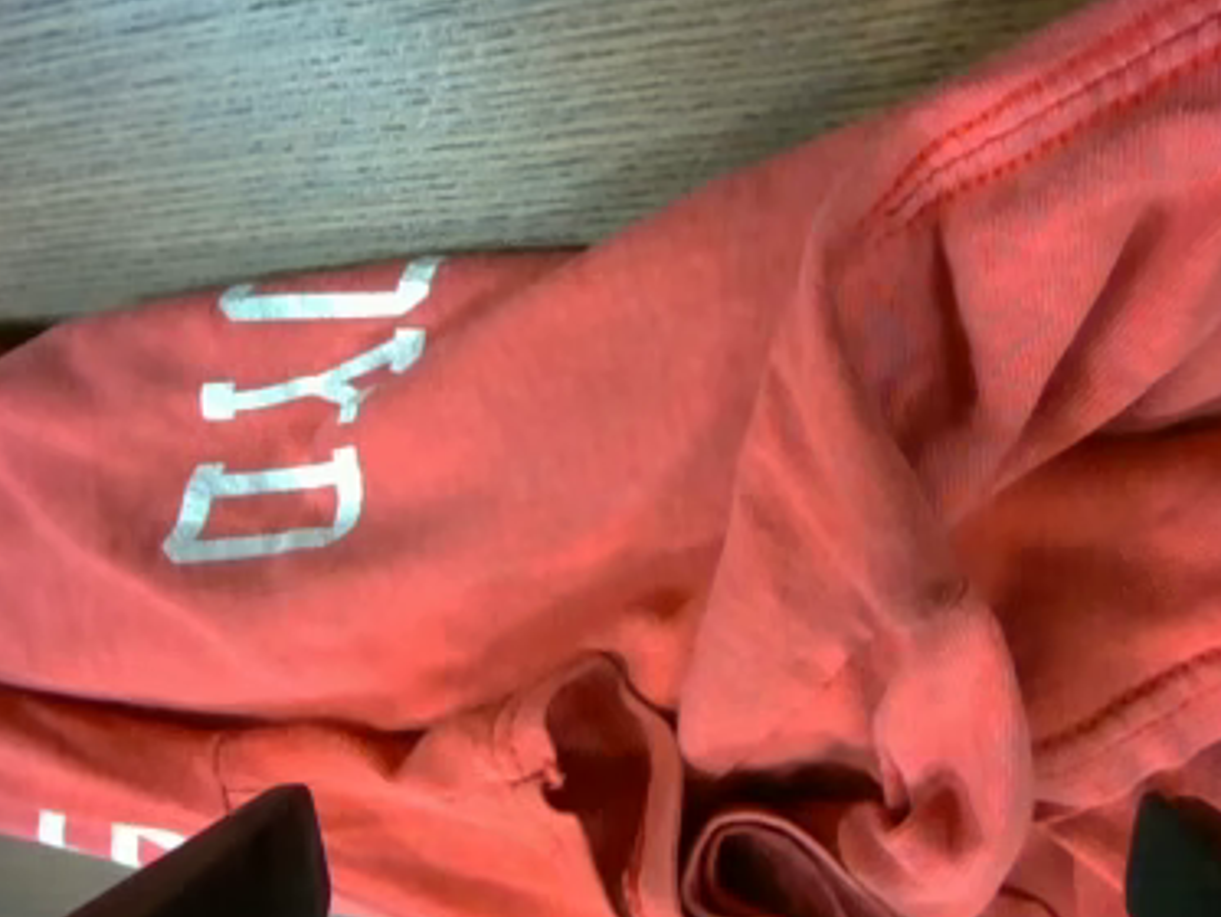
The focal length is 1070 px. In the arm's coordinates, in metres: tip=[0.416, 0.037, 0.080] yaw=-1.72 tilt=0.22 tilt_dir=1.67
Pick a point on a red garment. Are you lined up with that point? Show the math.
Red garment: at (829, 532)
Going straight down, the gripper lands at: (838, 521)
Gap right in the image ≈ -0.001 m
Gap up in the image ≈ -0.003 m
Image right, in the arm's axes = (cos(yaw), sin(yaw)) = (cos(-1.72), sin(-1.72)) = (-0.149, -0.989)
Image up, in the arm's axes = (-sin(yaw), cos(yaw)) = (0.989, -0.149)
Move = gap right × image right + gap up × image up = -0.001 × (-0.149, -0.989) + (-0.003) × (0.989, -0.149) = (-0.003, 0.001) m
New position = tip + move = (0.416, 0.037) + (-0.003, 0.001) = (0.413, 0.038) m
Distance to move = √((-0.003)² + 0.001²) = 0.003 m
Lined up (within 0.02 m)? 0.003 < 0.02, so yes
